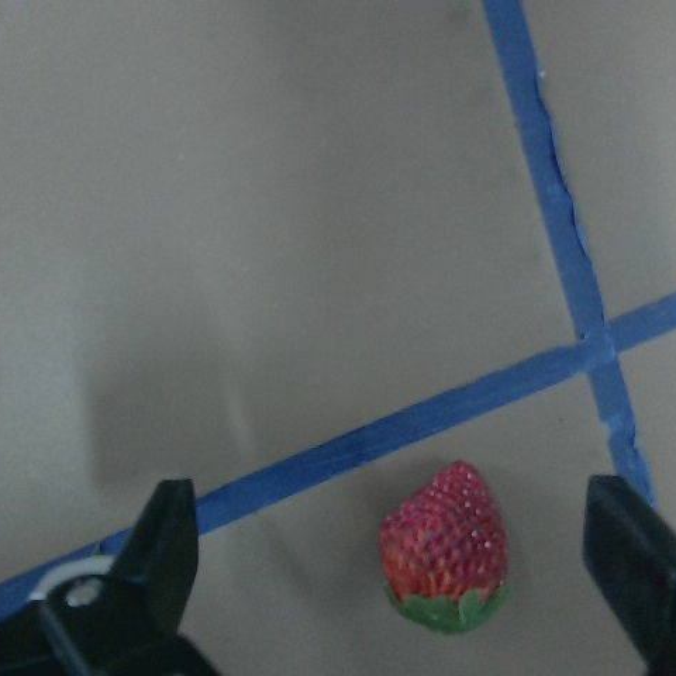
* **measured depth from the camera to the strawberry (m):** 0.149
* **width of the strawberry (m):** 0.030
